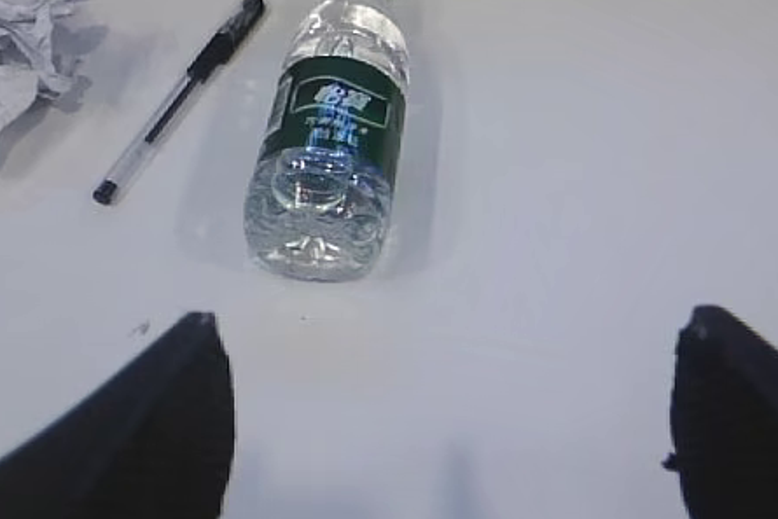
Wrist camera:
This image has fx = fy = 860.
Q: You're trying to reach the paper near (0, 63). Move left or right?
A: Left.
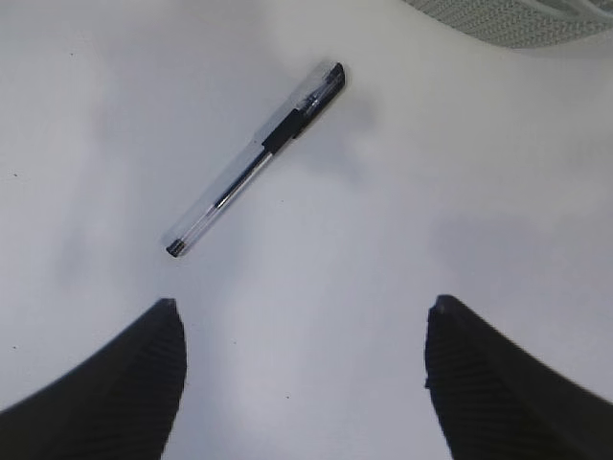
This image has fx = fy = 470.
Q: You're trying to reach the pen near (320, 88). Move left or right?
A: Right.
